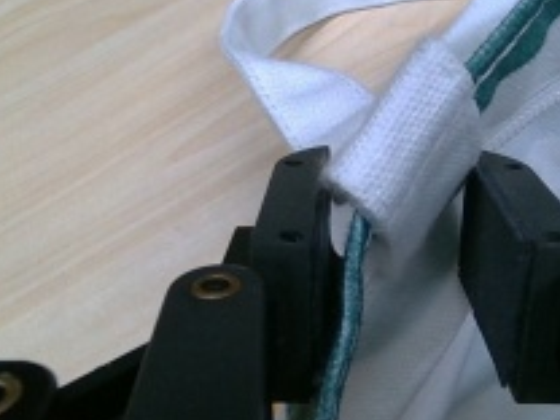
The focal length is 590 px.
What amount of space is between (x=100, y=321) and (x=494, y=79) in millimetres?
154

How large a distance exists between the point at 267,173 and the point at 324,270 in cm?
11.7

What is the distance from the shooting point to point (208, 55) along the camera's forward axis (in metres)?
0.23

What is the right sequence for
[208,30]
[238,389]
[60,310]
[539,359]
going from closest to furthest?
[238,389] → [539,359] → [60,310] → [208,30]

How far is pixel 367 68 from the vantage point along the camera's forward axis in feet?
0.69

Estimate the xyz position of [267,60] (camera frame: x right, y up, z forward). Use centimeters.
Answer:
(-0.3, 4.9, 19.2)

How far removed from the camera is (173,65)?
227 mm

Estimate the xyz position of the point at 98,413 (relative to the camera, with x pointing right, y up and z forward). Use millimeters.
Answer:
(-21, -24, 73)

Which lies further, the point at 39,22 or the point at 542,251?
the point at 39,22

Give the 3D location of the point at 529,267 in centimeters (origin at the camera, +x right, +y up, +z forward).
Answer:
(3.4, -0.8, 7.7)

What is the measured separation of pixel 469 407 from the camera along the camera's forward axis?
16.7 centimetres

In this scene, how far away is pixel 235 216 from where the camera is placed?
0.20 metres

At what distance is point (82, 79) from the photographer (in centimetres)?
23.3

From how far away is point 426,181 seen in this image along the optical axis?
93mm

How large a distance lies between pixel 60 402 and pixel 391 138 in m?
0.06

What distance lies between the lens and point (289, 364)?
8.6 centimetres

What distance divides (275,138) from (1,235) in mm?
102

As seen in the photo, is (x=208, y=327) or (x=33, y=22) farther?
(x=33, y=22)

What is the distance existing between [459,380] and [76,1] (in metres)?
0.20

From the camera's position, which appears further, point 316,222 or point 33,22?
point 33,22

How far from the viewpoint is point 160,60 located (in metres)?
0.23

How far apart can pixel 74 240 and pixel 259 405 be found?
0.557 ft

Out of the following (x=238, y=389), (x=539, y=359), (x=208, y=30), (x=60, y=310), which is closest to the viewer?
(x=238, y=389)
